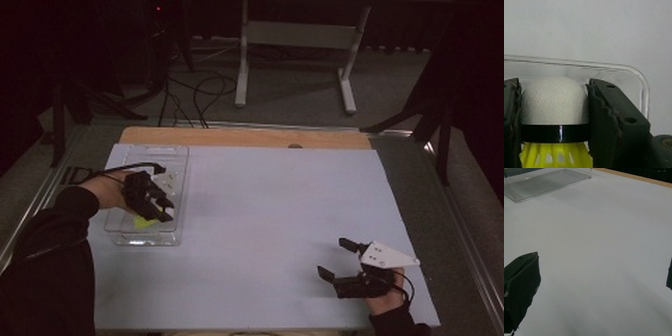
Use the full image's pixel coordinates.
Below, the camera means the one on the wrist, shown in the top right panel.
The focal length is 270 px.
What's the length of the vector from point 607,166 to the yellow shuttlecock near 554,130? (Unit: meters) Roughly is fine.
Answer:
Close to 0.02 meters.
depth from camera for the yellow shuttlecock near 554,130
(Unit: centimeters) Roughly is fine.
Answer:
Approximately 9 centimeters.
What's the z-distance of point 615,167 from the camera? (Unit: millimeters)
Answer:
79 millimeters or so.
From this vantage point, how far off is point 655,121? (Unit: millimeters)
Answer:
Roughly 200 millimeters from the viewpoint.
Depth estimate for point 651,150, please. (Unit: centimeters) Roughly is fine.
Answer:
Roughly 7 centimeters.
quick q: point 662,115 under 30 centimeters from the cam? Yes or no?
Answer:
yes
